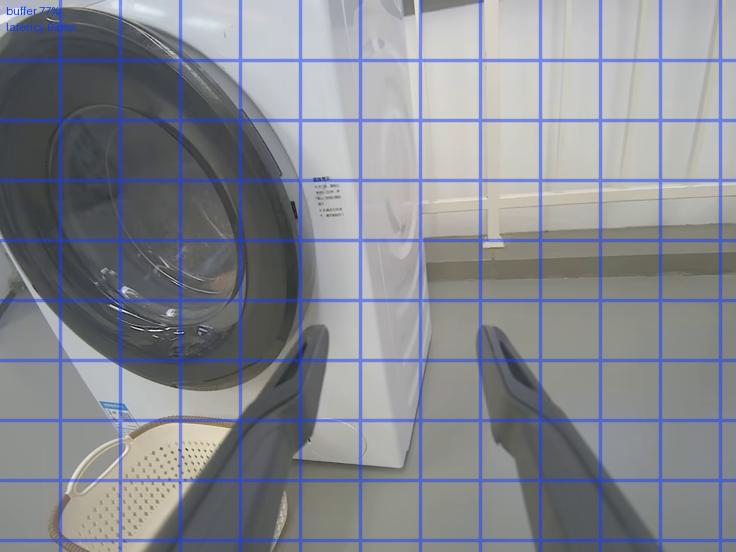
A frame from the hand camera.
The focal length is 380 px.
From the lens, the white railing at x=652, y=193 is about 38.8 inches away.
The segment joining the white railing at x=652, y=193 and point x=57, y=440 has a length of 61.9 inches.
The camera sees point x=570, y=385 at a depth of 27.4 inches.
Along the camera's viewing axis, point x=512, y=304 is 39.5 inches out.
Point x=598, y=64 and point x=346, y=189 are 36.5 inches apart.
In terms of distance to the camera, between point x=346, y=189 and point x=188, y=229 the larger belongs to point x=188, y=229.
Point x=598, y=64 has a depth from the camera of 36.2 inches.
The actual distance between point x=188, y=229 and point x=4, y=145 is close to 9.0 inches.
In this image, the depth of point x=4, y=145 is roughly 18.1 inches.
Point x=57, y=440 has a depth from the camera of 32.1 inches.
